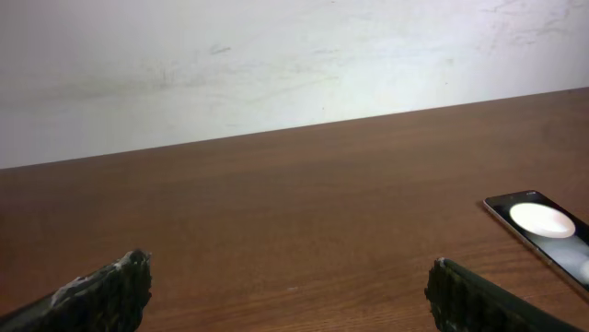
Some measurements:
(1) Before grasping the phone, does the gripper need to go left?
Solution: Nope
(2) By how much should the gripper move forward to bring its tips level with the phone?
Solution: 18.3 centimetres
